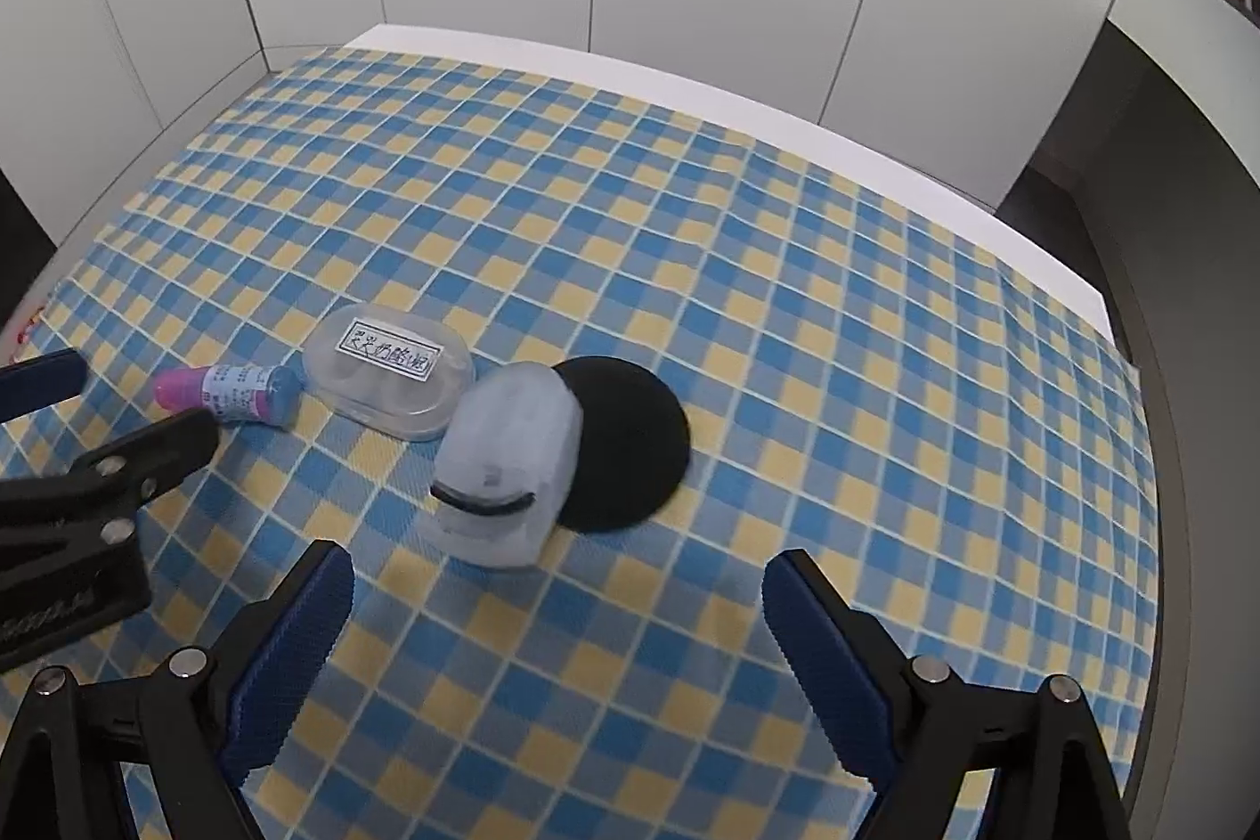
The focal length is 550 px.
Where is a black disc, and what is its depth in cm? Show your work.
Position in the image: (631, 466)
Edge pixels: (621, 359), (625, 527)
Apparent size = sqrt((625 - 621)**2 + (527 - 359)**2) = 168 px
Physical size ~ 5.1 cm
Depth = focal length * physical size / apparent size = 550 * 5.1 / 168 = 16.7 cm
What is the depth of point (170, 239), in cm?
21.6
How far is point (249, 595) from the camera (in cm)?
14.3
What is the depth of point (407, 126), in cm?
24.9
